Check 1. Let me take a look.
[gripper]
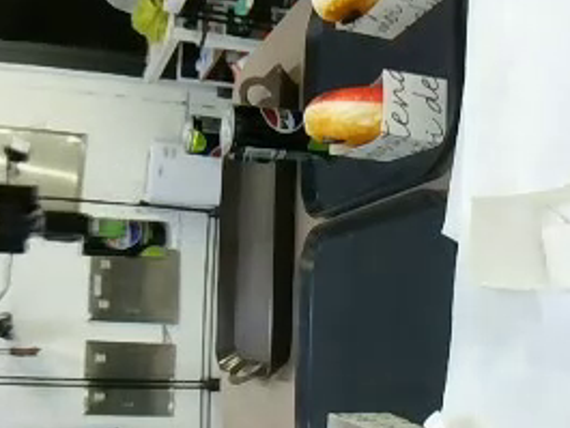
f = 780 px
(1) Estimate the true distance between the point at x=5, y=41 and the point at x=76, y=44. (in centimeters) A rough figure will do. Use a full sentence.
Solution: Taking depth into account, the point at x=5, y=41 and the point at x=76, y=44 are 36 centimetres apart.
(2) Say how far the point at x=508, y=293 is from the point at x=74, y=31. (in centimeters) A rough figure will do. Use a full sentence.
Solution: Taking depth into account, the point at x=508, y=293 and the point at x=74, y=31 are 361 centimetres apart.
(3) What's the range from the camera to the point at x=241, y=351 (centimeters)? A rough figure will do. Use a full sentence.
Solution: In this image, the depth of the point at x=241, y=351 is roughly 102 centimetres.
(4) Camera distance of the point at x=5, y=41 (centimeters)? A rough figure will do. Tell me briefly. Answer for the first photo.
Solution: The depth of the point at x=5, y=41 is 363 centimetres.
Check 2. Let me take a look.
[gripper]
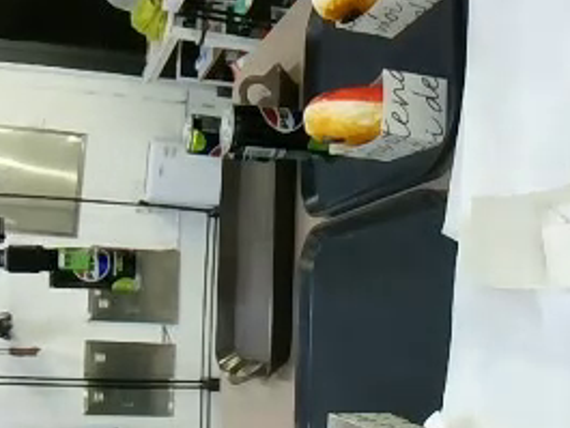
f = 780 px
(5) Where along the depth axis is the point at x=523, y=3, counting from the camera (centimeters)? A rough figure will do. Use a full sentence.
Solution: From the look of it, the point at x=523, y=3 is 46 centimetres from the camera.
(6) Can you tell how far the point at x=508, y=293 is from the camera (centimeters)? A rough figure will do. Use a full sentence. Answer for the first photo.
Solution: The distance from the camera to the point at x=508, y=293 is 44 centimetres.
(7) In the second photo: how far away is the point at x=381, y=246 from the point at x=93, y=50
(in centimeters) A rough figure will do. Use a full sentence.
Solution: A string stretched from the point at x=93, y=50 to the point at x=381, y=246 would measure 334 centimetres.
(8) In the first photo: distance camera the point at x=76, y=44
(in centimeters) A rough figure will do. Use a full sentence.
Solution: The distance from the camera to the point at x=76, y=44 is 372 centimetres.
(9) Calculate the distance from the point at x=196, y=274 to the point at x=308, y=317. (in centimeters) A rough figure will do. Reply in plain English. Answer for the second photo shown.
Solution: Straight-line distance, the point at x=196, y=274 to the point at x=308, y=317: 272 centimetres.
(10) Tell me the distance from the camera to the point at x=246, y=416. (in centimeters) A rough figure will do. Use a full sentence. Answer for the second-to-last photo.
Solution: From where the picture was taken, the point at x=246, y=416 is about 101 centimetres away.
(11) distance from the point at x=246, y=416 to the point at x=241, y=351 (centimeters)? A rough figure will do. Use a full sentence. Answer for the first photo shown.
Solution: The estimated distance from the point at x=241, y=351 to the point at x=246, y=416 is 9 centimetres.
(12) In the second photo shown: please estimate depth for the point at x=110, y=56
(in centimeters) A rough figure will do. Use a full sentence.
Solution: The camera is separated from the point at x=110, y=56 by 374 centimetres.
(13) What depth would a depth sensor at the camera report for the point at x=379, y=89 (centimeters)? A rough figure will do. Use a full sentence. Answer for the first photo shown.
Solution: The point at x=379, y=89 has a depth from the camera of 59 centimetres.
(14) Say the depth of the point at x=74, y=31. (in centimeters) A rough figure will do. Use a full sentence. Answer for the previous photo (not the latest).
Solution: The estimated depth of the point at x=74, y=31 from the camera is 372 centimetres.
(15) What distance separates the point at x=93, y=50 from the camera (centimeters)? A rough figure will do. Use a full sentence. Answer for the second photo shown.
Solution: The estimated depth of the point at x=93, y=50 from the camera is 373 centimetres.
